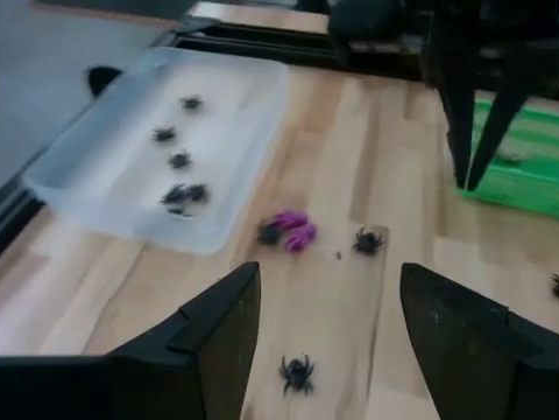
Quick check: how far is the black spider at pixel x=295, y=372 from the spot at pixel x=268, y=196? Round it.
Answer:
approximately 0.18 m
How far do you reckon the spot at pixel x=235, y=51 is from the spot at pixel x=158, y=342? Round it.
Answer:
approximately 0.59 m
I want to know how far the spot at pixel x=430, y=200 is from the spot at pixel x=425, y=228. Round it.
Answer:
approximately 0.04 m
How much distance separates the camera from the spot at pixel x=158, y=342? Round it.
Answer:
approximately 0.06 m
Depth estimate for the black spider at pixel x=295, y=372, please. Round it.
Answer:
approximately 0.29 m
is the spot at pixel x=235, y=51 behind the spot at pixel x=430, y=200 depth-wise
Answer yes or no.
Answer:
yes
So which is further, the spot at pixel x=268, y=196 or the spot at pixel x=72, y=294?
Answer:
the spot at pixel x=268, y=196
